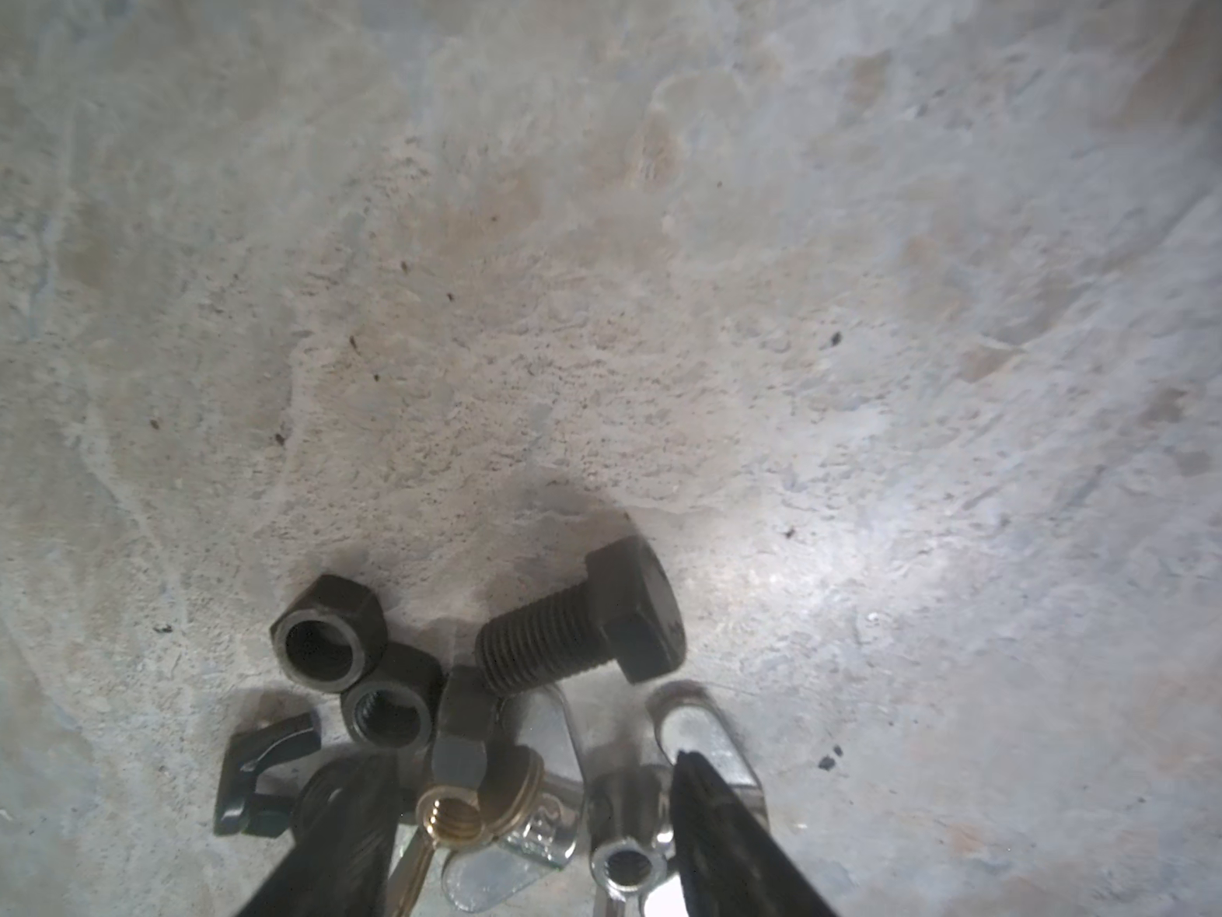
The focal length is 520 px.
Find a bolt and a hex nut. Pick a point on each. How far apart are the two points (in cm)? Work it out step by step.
Bolt: pixel (616, 617), depth: about 9.7 cm
Hex nut: pixel (330, 636), depth: about 11.7 cm
Difference across the image: about 6.2 cm
Depth difference = 11.7 - 9.7 = 2.0 cm
Distance = sqrt(difference across the image^2 + depth difference^2) = sqrt(6.2^2 + 2.0^2) = 6.5 cm
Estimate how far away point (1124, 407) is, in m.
0.096
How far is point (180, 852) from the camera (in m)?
0.152
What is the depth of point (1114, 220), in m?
0.087
